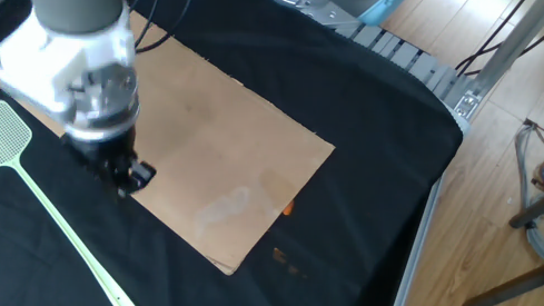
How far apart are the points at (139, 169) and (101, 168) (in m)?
0.084
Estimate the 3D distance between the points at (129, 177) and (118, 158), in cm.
5.7
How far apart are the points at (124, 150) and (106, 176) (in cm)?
11.4
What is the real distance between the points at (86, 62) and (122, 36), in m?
0.041
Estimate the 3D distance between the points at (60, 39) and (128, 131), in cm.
14.9
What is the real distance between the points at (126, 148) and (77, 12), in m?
0.195
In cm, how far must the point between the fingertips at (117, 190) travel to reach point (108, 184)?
1.5
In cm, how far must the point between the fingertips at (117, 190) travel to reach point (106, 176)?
2.9
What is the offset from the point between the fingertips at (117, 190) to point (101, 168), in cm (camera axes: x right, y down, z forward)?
-1.4, -3.1, -3.4
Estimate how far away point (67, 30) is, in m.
0.422
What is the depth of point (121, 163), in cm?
59.0
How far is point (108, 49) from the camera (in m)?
0.450
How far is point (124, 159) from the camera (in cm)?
58.0
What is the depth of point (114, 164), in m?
0.598
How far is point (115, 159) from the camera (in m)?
0.594
